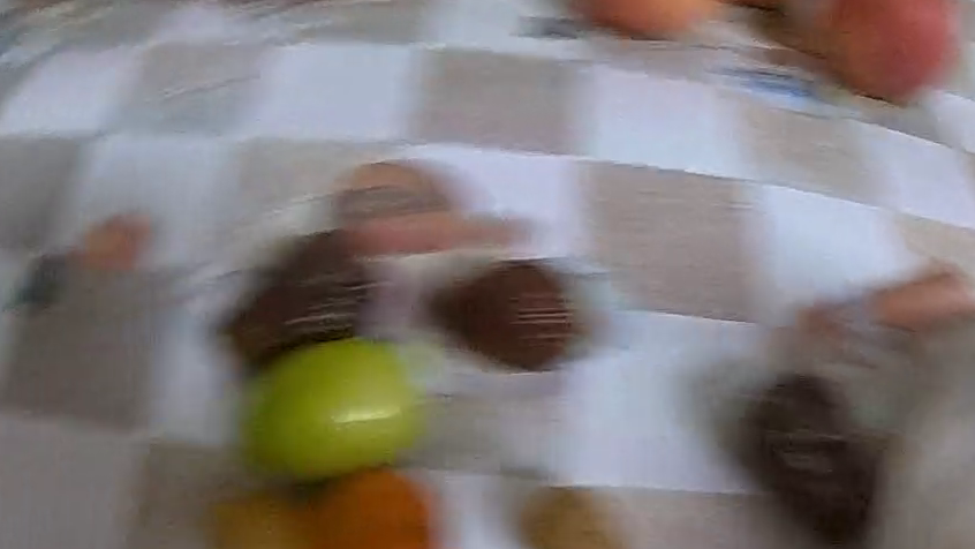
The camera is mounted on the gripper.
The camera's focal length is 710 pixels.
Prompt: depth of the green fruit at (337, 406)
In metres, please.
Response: 0.178

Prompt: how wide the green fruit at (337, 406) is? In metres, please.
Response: 0.048

